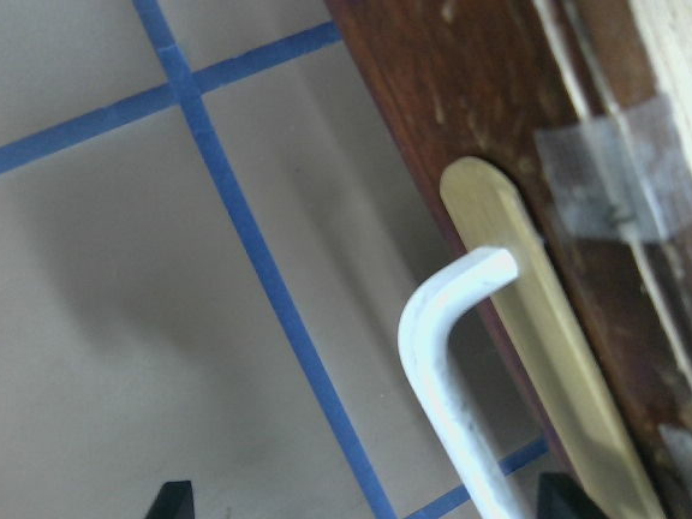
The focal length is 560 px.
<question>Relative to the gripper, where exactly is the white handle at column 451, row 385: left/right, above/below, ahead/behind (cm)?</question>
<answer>right 1.9 centimetres, then up 3.9 centimetres, then back 2.6 centimetres</answer>
